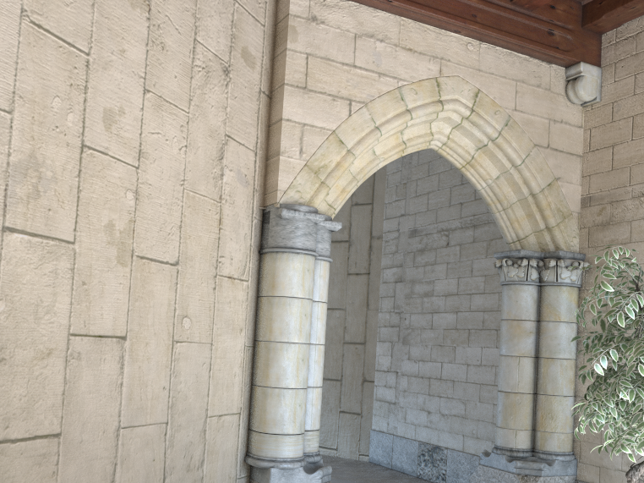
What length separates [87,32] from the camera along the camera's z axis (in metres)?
2.78

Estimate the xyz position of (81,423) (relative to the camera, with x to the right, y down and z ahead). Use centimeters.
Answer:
(-87, 66, 271)

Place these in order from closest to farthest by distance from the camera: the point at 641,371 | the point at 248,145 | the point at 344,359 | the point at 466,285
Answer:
the point at 641,371, the point at 248,145, the point at 466,285, the point at 344,359

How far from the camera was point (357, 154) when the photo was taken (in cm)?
414

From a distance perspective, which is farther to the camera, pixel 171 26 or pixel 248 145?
pixel 248 145

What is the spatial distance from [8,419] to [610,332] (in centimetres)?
273

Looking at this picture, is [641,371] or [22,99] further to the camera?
[641,371]

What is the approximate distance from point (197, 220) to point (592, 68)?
2849mm

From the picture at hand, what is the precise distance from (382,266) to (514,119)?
8.70 feet

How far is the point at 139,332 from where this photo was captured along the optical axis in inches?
119

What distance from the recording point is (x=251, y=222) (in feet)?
12.9

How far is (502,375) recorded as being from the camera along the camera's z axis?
15.5 feet

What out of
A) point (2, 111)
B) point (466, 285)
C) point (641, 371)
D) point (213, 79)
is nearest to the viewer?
point (2, 111)

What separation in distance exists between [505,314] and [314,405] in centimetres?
152

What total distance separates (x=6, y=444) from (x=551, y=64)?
12.8 feet

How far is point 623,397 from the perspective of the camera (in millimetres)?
3257

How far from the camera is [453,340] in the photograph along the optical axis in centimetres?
590

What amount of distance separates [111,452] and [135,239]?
0.83 m

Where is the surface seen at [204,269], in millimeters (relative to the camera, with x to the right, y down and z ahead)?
(-545, 131, 3496)

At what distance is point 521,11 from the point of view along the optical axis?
15.1 feet

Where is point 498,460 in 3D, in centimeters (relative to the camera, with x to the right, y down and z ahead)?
(112, 139, 464)

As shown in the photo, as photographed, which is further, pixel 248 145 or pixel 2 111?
pixel 248 145

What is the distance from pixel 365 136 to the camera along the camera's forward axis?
4173mm
